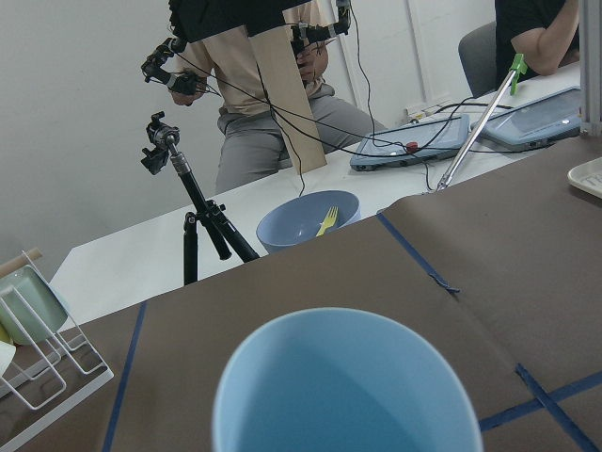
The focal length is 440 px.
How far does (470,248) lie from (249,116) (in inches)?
47.64

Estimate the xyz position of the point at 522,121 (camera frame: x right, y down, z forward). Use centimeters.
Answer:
(52.5, -25.3, 103.9)

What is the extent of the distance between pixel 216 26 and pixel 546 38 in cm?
98.9

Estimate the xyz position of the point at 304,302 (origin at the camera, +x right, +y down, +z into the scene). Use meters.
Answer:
(0.004, 0.095, 0.563)

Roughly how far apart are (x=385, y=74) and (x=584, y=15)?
2.03m

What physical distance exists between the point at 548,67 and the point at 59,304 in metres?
1.47

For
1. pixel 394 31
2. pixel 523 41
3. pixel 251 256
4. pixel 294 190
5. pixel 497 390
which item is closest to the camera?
pixel 497 390

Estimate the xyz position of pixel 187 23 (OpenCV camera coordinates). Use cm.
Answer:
(-28.0, -50.6, 107.7)

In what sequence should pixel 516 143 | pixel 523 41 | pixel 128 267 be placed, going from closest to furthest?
pixel 516 143, pixel 128 267, pixel 523 41

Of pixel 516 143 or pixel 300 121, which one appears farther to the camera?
pixel 300 121

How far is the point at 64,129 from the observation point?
2.29 meters

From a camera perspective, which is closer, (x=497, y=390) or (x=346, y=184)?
(x=497, y=390)

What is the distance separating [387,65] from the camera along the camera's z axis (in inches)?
100.21

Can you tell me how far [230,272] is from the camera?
2.259 feet

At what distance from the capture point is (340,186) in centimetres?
110.9

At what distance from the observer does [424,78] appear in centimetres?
262.6

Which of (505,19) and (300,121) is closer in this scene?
(300,121)

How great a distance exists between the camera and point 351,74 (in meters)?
2.51

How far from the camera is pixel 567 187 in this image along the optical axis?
0.60m

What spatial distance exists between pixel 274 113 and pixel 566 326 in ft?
3.28

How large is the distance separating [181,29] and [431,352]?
1.12 meters

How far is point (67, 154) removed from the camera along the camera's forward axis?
92.31 inches

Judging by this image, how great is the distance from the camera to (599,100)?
672 mm
